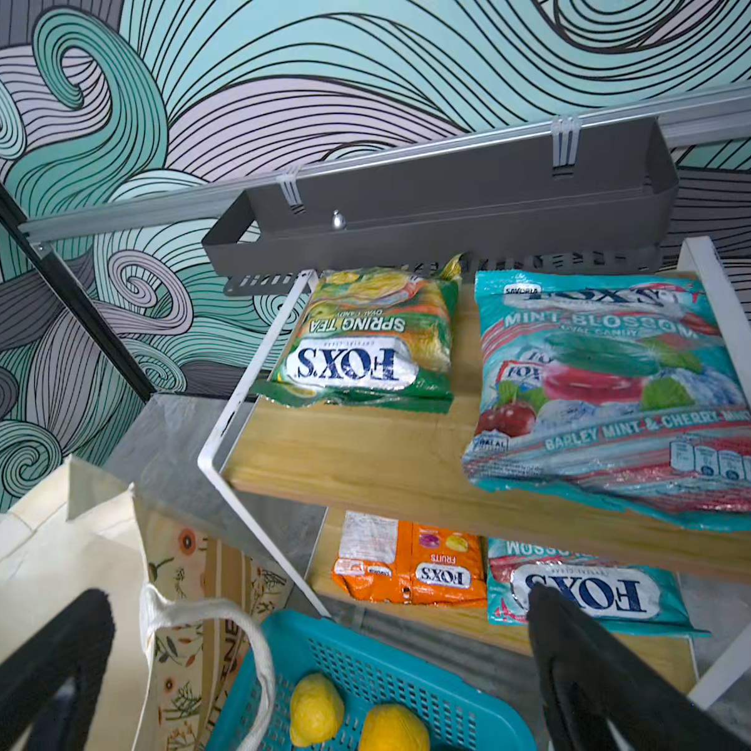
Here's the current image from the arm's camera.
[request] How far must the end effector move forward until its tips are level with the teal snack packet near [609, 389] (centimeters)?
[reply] 11.7
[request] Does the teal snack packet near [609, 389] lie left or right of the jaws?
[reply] right
